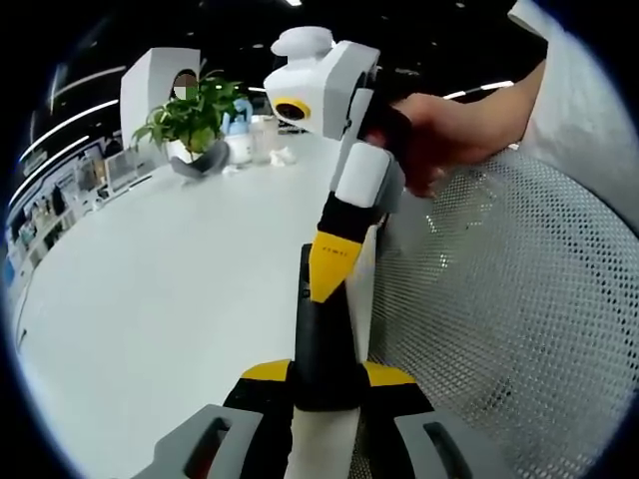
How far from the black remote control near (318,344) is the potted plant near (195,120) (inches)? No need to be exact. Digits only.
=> 25
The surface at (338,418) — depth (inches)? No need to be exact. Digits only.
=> 4
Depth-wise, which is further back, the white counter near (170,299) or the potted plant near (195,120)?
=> potted plant
